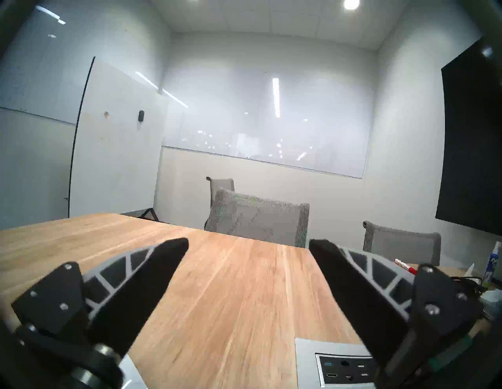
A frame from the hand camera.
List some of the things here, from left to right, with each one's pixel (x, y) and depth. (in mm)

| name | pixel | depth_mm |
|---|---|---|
| white mobile whiteboard | [120, 126] | 1860 |
| gray mesh chair | [228, 184] | 1919 |
| gray mesh chair | [233, 213] | 912 |
| wall-mounted whiteboard | [308, 104] | 2435 |
| gray mesh chair | [391, 244] | 798 |

